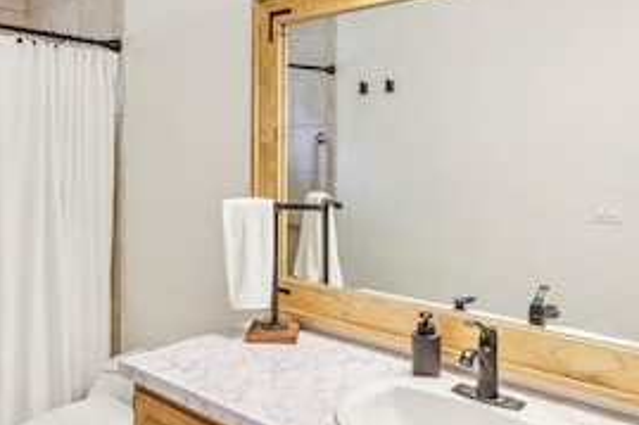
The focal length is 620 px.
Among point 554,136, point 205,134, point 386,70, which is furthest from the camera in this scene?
point 205,134

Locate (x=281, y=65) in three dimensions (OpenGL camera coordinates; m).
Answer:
(-0.13, 0.49, -2.01)

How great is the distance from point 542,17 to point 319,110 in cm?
73

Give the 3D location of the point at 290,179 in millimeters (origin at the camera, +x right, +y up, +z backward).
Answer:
(-98, 119, -2033)

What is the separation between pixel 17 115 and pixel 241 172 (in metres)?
0.94

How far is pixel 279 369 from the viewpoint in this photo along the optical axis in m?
1.66

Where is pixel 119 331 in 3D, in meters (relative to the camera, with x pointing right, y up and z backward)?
(-0.88, -0.50, -2.75)

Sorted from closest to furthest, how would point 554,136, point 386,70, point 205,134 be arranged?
point 554,136 → point 386,70 → point 205,134

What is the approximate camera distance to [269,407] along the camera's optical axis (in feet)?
4.63

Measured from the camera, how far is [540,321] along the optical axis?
151 cm

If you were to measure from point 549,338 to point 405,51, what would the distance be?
0.83m

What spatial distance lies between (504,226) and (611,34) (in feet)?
1.67

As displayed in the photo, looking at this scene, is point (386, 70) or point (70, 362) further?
point (70, 362)

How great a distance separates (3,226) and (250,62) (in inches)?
45.5

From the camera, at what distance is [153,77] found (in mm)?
2497

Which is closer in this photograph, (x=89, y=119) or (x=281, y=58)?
(x=281, y=58)

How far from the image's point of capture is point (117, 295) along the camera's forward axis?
9.08 ft

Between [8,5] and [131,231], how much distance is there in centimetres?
162

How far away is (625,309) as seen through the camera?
139cm

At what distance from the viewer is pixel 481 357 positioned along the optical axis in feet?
4.71

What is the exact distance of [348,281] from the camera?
190 cm

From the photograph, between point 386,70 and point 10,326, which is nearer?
point 386,70

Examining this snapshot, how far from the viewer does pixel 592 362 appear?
55.6 inches
